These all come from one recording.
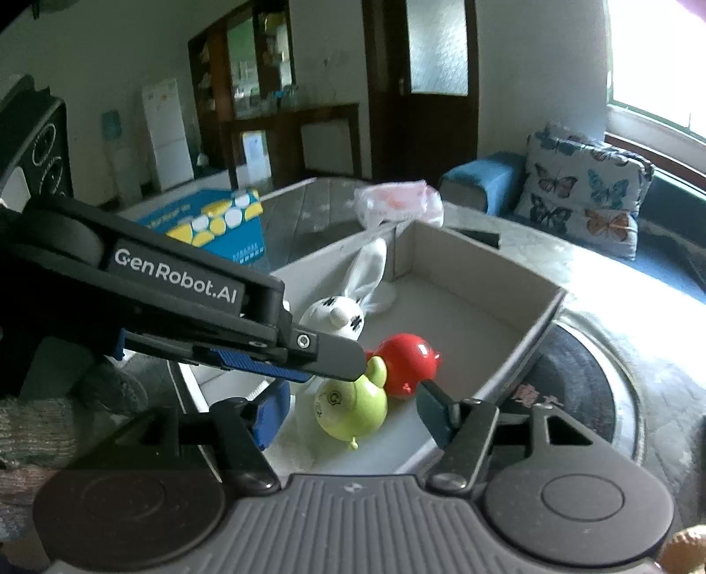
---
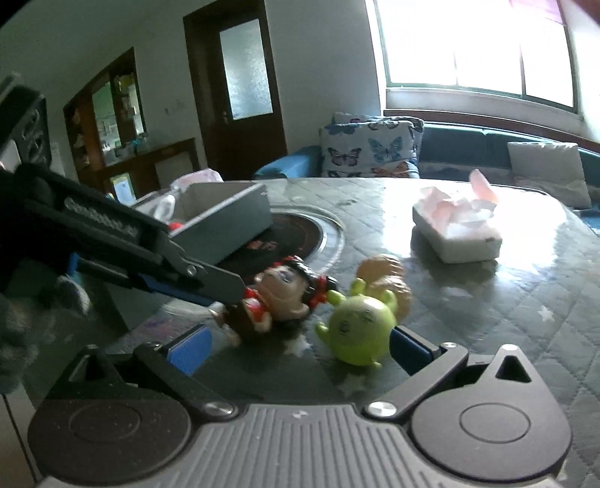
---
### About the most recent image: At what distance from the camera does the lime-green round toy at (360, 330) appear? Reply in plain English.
Measured from the camera, the lime-green round toy at (360, 330) is 16.9cm away.

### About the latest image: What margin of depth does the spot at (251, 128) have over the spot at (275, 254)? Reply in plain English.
The range offset of the spot at (251, 128) beyond the spot at (275, 254) is 194.0cm.

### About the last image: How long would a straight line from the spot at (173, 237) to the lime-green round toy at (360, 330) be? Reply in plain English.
distance from the spot at (173, 237) to the lime-green round toy at (360, 330) is roughly 22.5cm

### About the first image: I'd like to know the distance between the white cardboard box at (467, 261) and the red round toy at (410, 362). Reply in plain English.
Measured point to point, the white cardboard box at (467, 261) and the red round toy at (410, 362) are 14.8cm apart.

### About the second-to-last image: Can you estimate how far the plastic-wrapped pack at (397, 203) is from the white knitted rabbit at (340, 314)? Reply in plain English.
Straight-line distance, the white knitted rabbit at (340, 314) to the plastic-wrapped pack at (397, 203): 26.1cm.

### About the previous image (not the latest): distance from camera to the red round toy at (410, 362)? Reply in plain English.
The red round toy at (410, 362) lies at roughly 22.3cm from the camera.

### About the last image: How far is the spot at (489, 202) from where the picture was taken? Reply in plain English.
The depth of the spot at (489, 202) is 25.4cm.

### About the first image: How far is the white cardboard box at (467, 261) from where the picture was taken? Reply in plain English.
The white cardboard box at (467, 261) lies at roughly 31.7cm from the camera.

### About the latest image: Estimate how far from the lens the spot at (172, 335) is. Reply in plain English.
The z-distance from the camera to the spot at (172, 335) is 24.7cm.

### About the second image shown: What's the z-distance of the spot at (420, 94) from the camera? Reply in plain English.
The spot at (420, 94) is at a depth of 194.6cm.

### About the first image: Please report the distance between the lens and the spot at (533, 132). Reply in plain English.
The spot at (533, 132) lies at roughly 132.2cm from the camera.

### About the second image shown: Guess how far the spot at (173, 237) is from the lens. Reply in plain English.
The z-distance from the camera to the spot at (173, 237) is 28.7cm.

